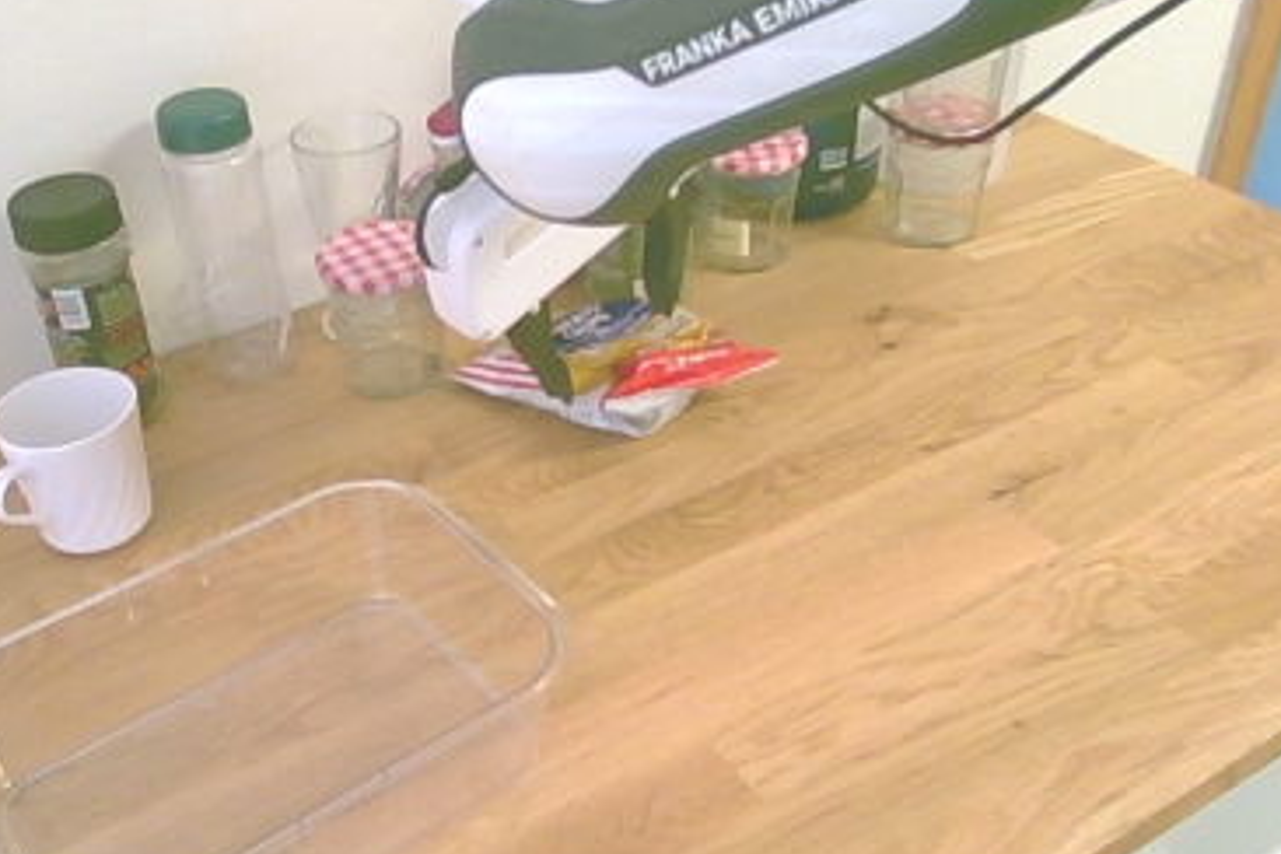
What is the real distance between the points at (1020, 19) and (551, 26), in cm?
15.9
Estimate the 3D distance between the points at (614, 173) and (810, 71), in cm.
8.9
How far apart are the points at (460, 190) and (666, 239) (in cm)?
16.8
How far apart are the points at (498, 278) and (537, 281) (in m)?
0.030
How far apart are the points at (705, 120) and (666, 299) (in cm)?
35.4
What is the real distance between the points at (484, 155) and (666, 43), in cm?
9.7
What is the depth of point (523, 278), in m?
0.687
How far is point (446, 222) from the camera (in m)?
0.649
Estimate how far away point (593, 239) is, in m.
0.711
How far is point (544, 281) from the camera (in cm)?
70.0
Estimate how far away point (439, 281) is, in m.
0.674
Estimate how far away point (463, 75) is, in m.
0.504
